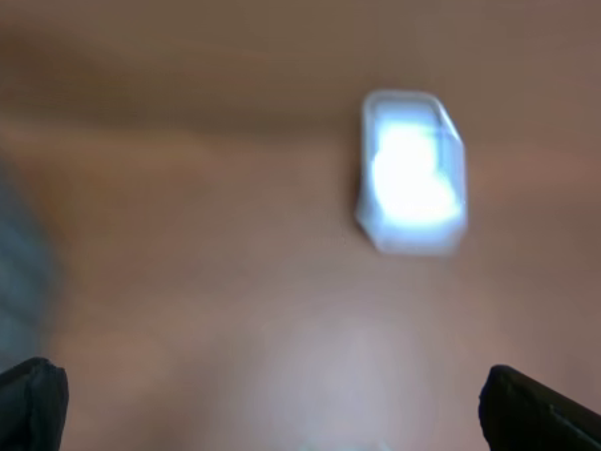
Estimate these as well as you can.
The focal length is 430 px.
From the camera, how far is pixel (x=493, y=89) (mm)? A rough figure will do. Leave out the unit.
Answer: 501
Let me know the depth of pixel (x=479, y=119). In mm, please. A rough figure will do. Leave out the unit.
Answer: 541
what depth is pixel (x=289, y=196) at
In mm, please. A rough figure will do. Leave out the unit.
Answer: 511
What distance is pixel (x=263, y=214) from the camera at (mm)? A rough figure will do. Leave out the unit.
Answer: 496
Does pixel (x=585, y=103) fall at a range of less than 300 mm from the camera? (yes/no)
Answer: no
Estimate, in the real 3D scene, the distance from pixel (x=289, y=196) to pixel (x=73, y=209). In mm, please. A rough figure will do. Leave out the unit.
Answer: 248
